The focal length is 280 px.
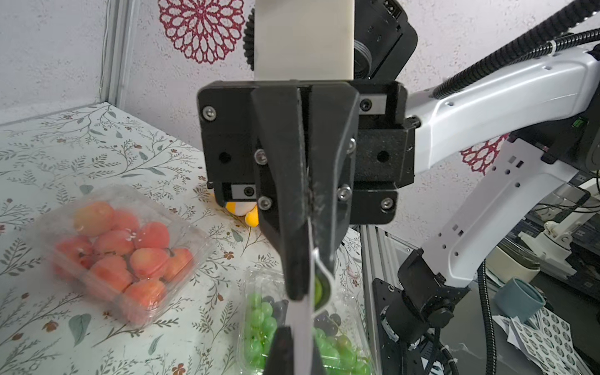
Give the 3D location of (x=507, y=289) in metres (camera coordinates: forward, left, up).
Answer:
(0.682, -0.502, -0.230)

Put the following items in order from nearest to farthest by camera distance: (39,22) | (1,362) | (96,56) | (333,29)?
1. (333,29)
2. (1,362)
3. (39,22)
4. (96,56)

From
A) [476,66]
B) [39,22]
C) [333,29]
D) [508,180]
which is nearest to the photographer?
[333,29]

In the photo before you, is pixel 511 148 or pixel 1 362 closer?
pixel 1 362

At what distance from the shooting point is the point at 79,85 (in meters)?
0.626

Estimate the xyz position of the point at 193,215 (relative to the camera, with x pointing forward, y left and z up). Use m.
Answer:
(0.506, 0.191, -0.047)

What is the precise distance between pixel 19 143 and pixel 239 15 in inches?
18.25

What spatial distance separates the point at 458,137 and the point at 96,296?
404 millimetres

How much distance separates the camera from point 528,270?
0.771 m

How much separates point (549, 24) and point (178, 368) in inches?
16.52

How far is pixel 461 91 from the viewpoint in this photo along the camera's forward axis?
239mm

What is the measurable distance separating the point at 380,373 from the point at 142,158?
560 mm

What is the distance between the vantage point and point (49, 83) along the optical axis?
559 millimetres

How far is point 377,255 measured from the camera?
2.070ft

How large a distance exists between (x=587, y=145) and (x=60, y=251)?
21.61 inches

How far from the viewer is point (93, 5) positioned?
1.895ft

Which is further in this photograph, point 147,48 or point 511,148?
point 147,48

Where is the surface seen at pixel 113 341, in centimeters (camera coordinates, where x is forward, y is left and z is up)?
(30.6, 20.0, -15.5)

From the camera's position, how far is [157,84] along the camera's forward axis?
2.284 ft

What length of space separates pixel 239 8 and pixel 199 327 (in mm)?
584

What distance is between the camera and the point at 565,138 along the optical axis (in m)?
0.286

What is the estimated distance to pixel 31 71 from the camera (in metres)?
0.521

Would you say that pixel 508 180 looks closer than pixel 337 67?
No
